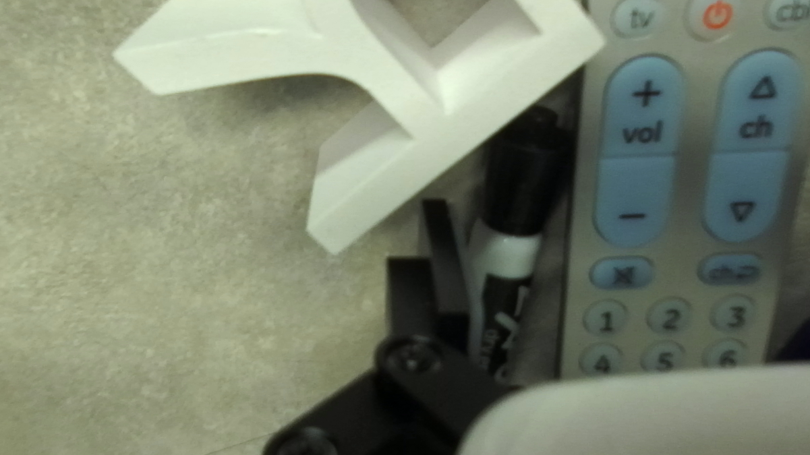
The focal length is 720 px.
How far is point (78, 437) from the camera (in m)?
0.223
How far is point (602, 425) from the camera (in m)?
0.075
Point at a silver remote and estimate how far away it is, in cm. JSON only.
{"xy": [704, 149], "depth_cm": 14.9}
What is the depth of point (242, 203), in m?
0.182
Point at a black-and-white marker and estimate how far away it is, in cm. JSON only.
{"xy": [508, 245], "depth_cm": 16.7}
